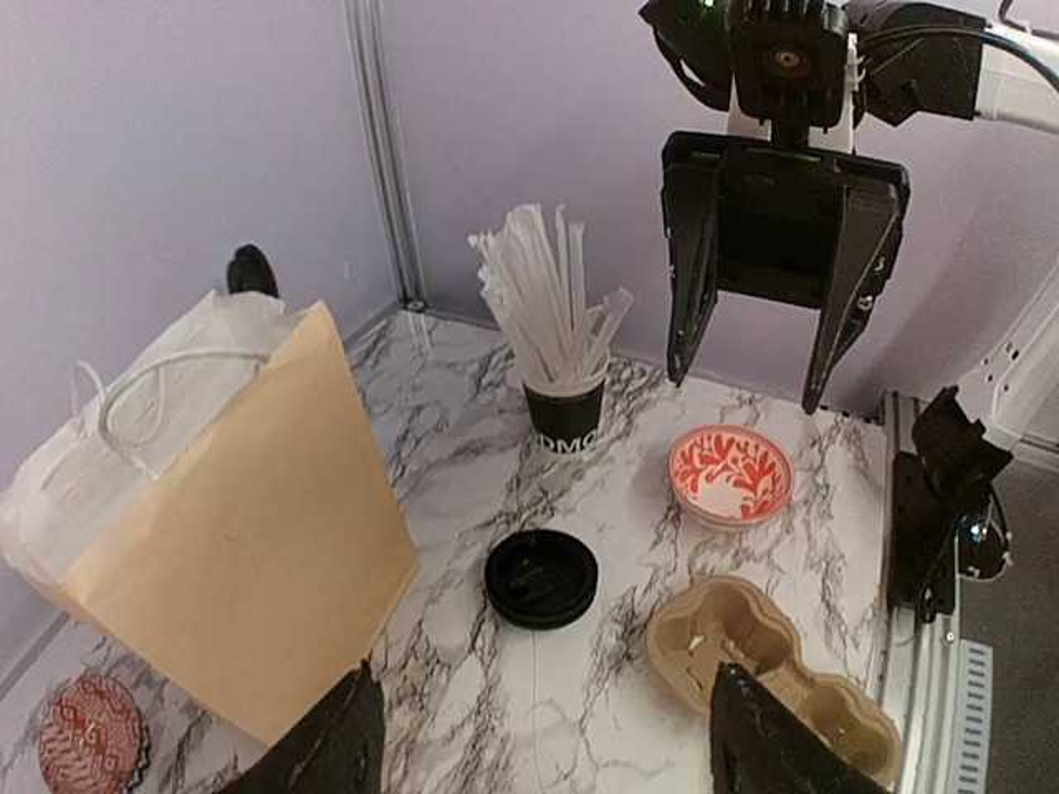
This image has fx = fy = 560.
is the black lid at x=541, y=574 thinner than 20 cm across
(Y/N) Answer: Y
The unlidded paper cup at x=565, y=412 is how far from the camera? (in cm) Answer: I'd estimate 51.6 cm.
